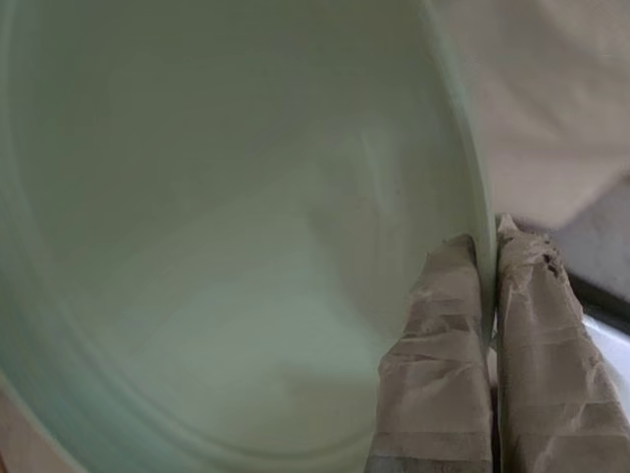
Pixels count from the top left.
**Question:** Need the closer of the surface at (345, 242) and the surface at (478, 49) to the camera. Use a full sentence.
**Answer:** For the surface at (345, 242) versus the surface at (478, 49), closer to the camera is the surface at (345, 242).

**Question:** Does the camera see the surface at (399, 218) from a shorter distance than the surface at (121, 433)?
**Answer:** yes

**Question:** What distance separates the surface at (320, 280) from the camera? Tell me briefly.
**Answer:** The surface at (320, 280) appears at a camera distance of 0.197m.

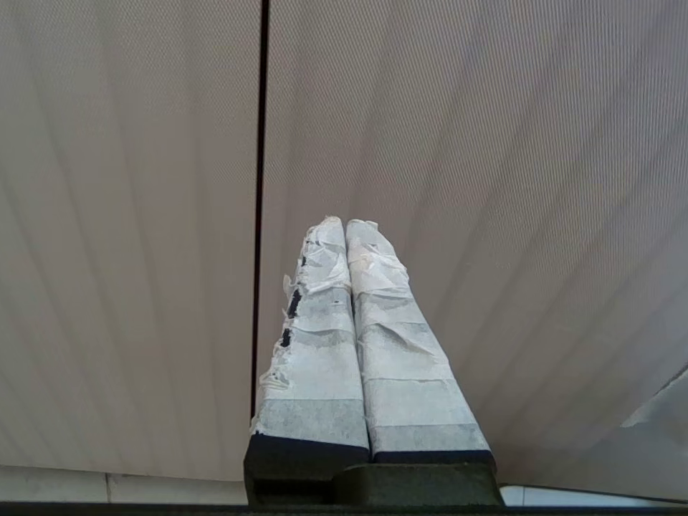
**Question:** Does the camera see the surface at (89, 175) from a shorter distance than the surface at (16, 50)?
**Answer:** no

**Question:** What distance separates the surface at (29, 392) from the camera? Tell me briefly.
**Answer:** The surface at (29, 392) appears at a camera distance of 0.619m.

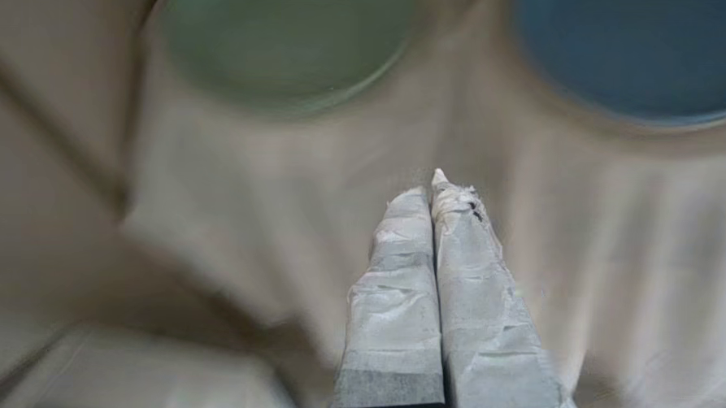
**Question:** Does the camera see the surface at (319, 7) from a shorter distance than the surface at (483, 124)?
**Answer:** no

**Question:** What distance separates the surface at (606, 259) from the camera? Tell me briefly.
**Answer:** The surface at (606, 259) appears at a camera distance of 0.371m.

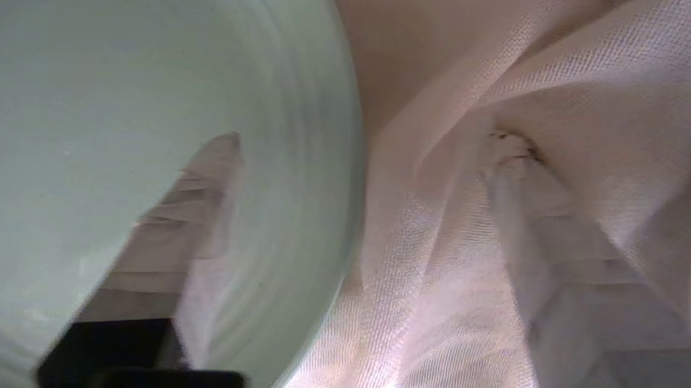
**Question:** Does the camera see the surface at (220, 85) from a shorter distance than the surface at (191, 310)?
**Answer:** no

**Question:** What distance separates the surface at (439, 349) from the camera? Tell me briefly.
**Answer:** The surface at (439, 349) appears at a camera distance of 0.148m.

